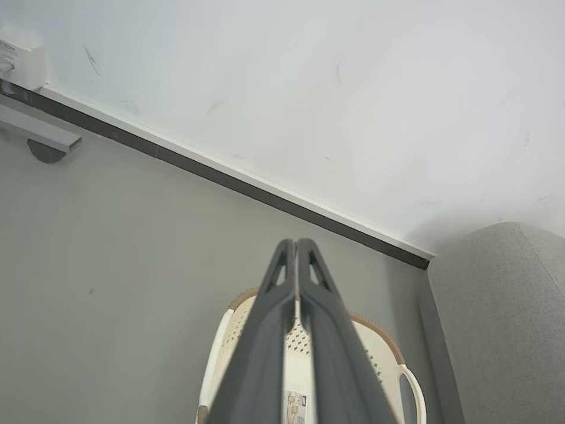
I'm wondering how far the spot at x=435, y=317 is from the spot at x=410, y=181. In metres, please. ~0.326 m
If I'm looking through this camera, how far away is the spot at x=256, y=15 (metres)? It's roughly 0.529 m from the lens.
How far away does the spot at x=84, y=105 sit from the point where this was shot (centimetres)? Its depth is about 67.4 cm.
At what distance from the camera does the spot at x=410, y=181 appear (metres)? About 0.702 m.
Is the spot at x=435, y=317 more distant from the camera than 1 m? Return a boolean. False
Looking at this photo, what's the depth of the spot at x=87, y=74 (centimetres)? I'd say 63.8 cm.
